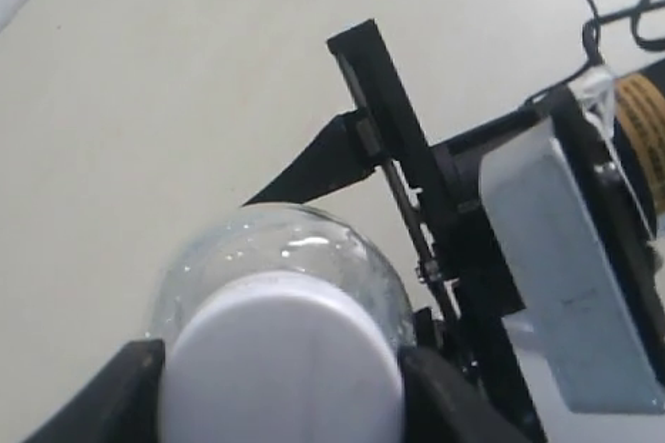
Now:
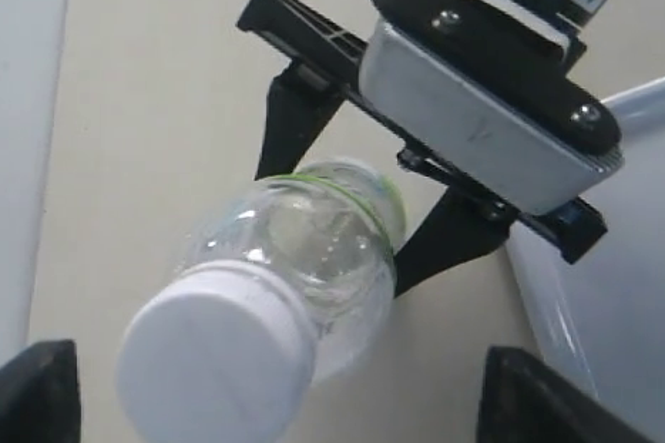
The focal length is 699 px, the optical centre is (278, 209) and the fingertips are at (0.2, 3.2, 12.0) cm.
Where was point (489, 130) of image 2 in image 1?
[591, 304]
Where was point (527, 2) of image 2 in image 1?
[640, 197]
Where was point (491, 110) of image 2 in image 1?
[609, 288]
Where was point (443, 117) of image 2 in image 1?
[557, 265]
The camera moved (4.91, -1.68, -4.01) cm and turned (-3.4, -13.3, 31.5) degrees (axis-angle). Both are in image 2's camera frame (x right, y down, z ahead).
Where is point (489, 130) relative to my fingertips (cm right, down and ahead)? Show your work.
Match in image 1: (591, 304)
Lens distortion: small
Without the rotation = (591, 304) rotated by (3.4, 13.3, -31.5) degrees = (798, 23)
Parallax in x = 798 - 489 = 309 px
Pixels from centre = 798 - 278 = 520 px
Depth = (focal length × move right - pixels from centre × move ahead) / parallax = (699 × 4.91 - 520 × (-4.01)) / 309 = (3432.09 - (-2085.2)) / 309 = 5517.29 / 309 = 17.9 cm
Right of the camera = (x - centre x) × depth / focal length = (489 - 278) × 17.9 / 699 = 5.4 cm
Down from the camera = (y - centre y) × depth / focal length = (130 - 209) × 17.9 / 699 = -2.0 cm
From the fingertips = (right, down, depth) - fingertips = (5.4, -2.0, 17.9) - (0.2, 3.2, 12.0) = (5.2, -5.2, 5.9) cm
Would the fingertips close on that exact spot? no
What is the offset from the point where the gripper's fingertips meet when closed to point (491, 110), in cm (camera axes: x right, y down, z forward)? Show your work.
Match in image 1: (609, 288)
Lens distortion: small
Without the rotation = (609, 288) rotated by (3.4, 13.3, -31.5) degrees = (809, -5)
Parallax in x = 809 - 491 = 318 px
Pixels from centre = 809 - 278 = 531 px
Depth = (focal length × move right - pixels from centre × move ahead) / parallax = (699 × 4.91 - 531 × (-4.01)) / 318 = (3432.09 - (-2129.31)) / 318 = 5561.4 / 318 = 17.5 cm
Right of the camera = (x - centre x) × depth / focal length = (491 - 278) × 17.5 / 699 = 5.3 cm
Down from the camera = (y - centre y) × depth / focal length = (110 - 209) × 17.5 / 699 = -2.5 cm
From the fingertips = (right, down, depth) - fingertips = (5.3, -2.5, 17.5) - (0.2, 3.2, 12.0) = (5.1, -5.7, 5.5) cm
Would the fingertips close on that exact spot? no
